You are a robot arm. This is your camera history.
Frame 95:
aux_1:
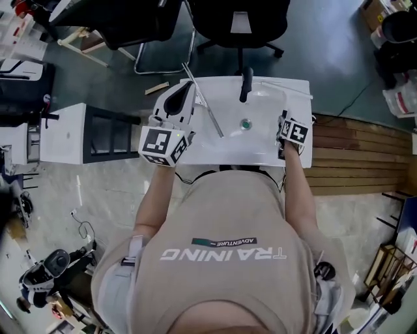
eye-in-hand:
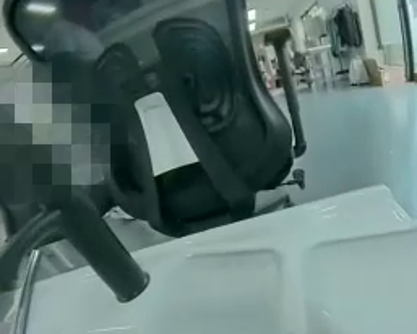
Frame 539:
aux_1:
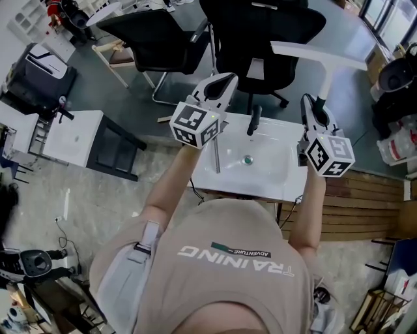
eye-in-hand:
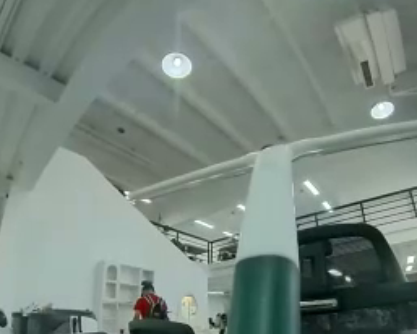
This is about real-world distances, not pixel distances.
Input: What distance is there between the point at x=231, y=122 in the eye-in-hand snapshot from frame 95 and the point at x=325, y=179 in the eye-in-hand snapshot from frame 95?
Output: about 98.8 cm
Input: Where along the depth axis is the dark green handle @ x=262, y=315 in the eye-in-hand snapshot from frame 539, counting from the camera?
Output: about 6.5 cm
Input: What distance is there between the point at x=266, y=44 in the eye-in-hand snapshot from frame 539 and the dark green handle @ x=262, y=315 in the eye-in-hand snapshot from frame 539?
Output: about 479.1 cm
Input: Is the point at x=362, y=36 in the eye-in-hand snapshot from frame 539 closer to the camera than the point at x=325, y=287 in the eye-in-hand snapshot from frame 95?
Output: no
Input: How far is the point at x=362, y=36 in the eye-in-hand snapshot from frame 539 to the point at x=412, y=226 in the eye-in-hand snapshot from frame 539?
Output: about 367.7 cm
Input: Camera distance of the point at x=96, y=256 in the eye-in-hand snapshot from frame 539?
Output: about 356.3 cm
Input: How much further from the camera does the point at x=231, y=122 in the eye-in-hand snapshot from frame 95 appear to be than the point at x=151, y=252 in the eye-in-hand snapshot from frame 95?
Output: about 27.0 cm
